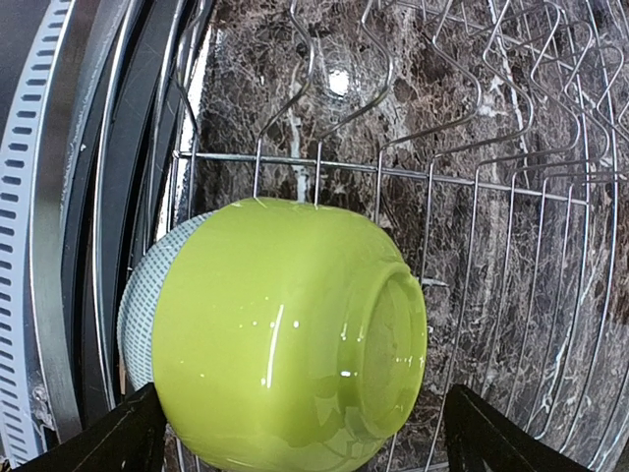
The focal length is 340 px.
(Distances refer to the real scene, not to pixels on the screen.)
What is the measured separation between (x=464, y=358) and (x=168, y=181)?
0.224 meters

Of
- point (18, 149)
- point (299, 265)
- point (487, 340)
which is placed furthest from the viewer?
point (487, 340)

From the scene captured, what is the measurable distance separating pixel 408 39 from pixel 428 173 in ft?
0.314

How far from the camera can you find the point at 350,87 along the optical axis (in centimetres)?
18.7

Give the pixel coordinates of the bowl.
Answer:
[285,333]

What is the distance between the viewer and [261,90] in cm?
18.0

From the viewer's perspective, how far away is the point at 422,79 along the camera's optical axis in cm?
19.3

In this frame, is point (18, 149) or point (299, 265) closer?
point (299, 265)

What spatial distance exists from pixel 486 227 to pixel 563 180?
0.096 metres

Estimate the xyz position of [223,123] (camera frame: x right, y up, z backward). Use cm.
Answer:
(-4.6, 6.3, -17.8)

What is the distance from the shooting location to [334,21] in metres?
0.183

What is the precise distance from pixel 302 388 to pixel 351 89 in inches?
6.68

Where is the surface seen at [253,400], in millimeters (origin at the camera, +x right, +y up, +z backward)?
(-12, -38, -72)

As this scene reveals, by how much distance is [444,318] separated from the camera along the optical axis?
0.670 ft

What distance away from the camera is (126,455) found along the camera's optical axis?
6.7 cm

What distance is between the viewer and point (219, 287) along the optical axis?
3.21 inches

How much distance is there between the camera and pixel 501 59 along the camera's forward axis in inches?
7.96

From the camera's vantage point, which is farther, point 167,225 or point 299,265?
point 167,225
